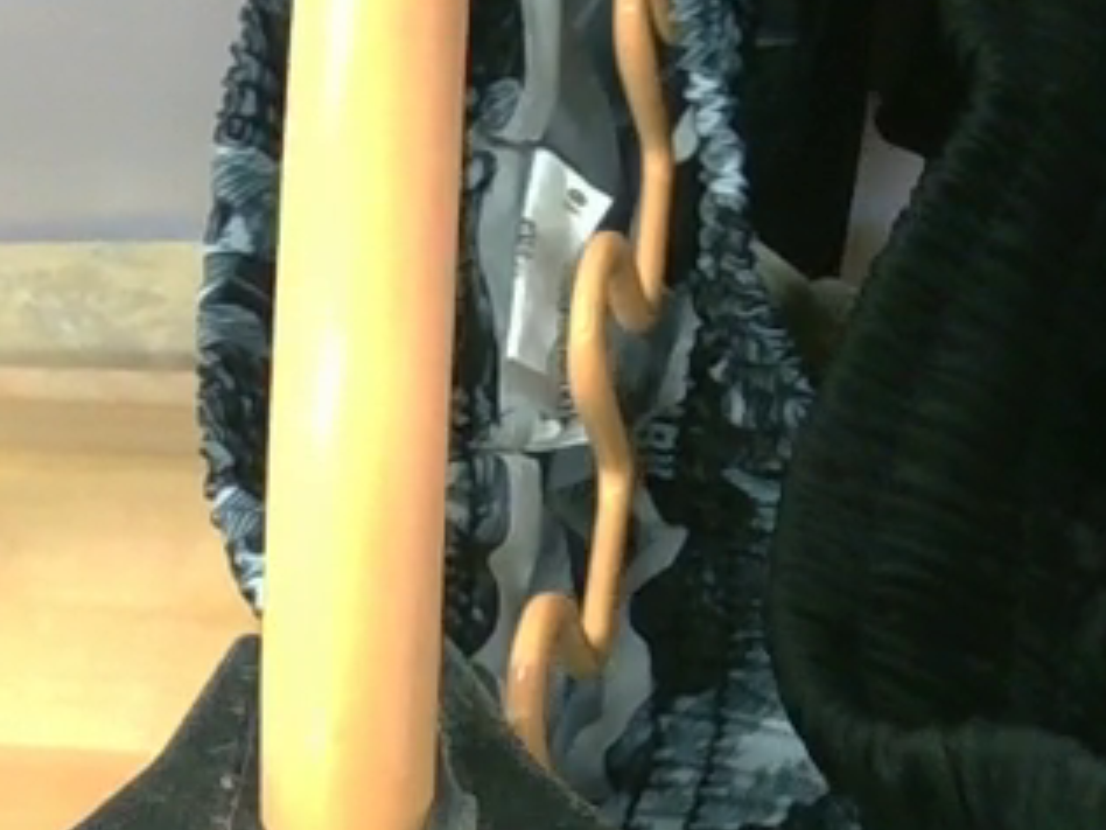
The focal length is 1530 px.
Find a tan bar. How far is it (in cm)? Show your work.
Pixel: (372, 169)
Endpoints: (269, 478), (447, 486)
Apparent span = sqrt((447 - 269)^2 + (486 - 478)^2) = 178 px
Actual span ≈ 1.2 cm
Distance = focal length * actual span / apparent span = 1530 * 1.2 / 178 = 10.3 cm
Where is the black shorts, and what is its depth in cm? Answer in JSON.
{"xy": [1086, 344], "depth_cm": 18.0}
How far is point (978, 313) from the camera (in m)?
0.176
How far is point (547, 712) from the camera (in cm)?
17.8
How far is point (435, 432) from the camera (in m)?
0.101
